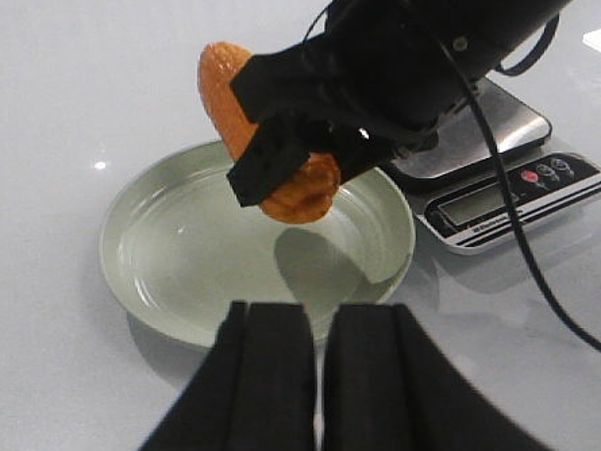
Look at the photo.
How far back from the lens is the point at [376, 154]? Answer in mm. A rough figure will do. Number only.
343
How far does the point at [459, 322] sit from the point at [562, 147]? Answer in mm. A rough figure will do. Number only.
179
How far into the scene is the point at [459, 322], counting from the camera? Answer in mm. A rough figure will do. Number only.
402
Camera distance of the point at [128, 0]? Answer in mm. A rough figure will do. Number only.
754
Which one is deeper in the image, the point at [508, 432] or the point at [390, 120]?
point at [390, 120]
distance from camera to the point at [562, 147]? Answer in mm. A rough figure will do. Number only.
493
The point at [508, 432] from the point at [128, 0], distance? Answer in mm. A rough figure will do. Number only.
765
